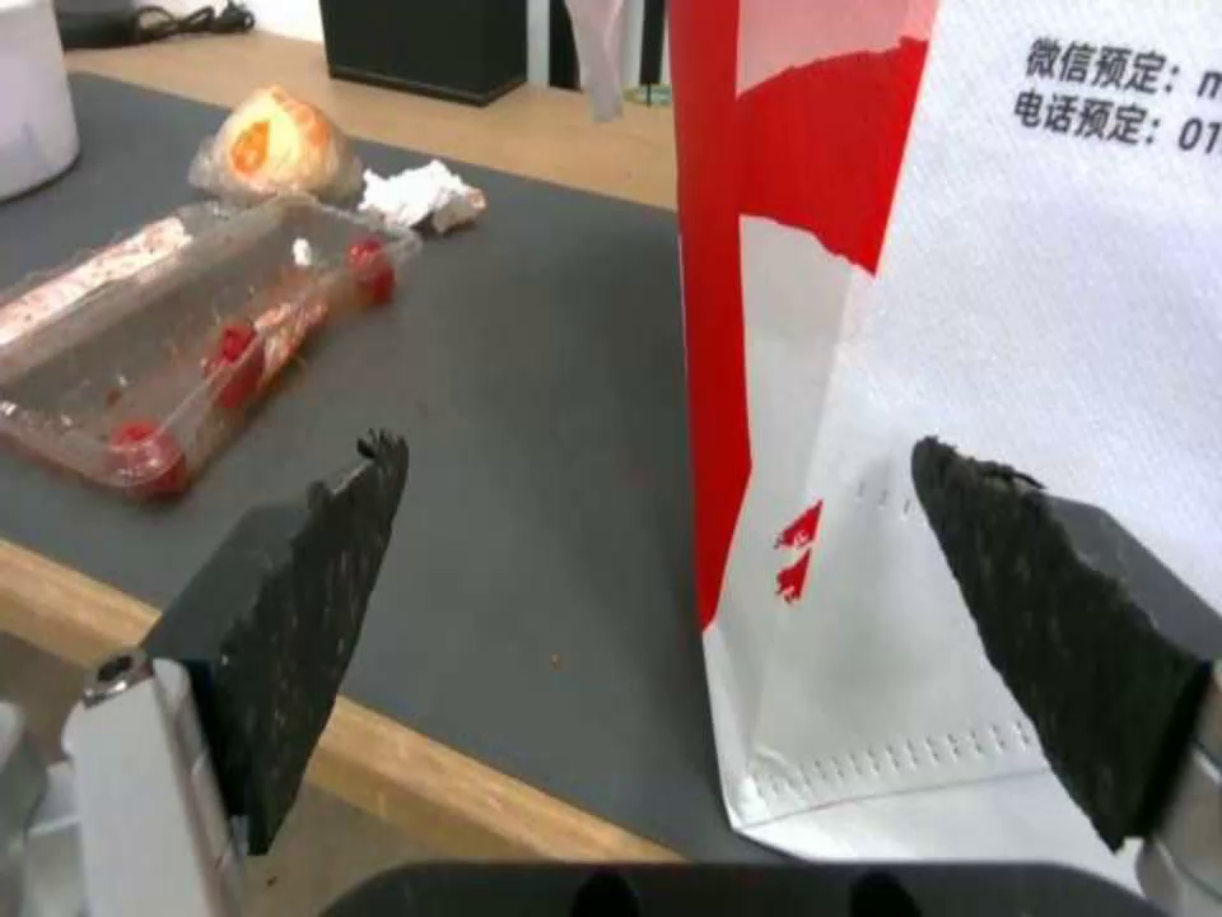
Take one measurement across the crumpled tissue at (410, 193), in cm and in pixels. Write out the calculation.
Actual size ≈ 8.6 cm
Edge pixels: (366, 186), (485, 205)
Apparent size = √((485 − 366)² + (205 − 186)²) = 121 px
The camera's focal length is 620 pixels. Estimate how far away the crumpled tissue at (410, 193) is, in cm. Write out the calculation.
Distance from the camera = focal length × actual size / apparent size = 620 × 8.6 / 121 = 44.1 cm
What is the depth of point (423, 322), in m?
0.376
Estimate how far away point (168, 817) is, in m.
0.061
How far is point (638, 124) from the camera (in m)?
0.683
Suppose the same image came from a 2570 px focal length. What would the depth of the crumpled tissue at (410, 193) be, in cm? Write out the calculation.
Distance from the camera = focal length × actual size / apparent size = 2570 × 8.6 / 121 = 182.7 cm
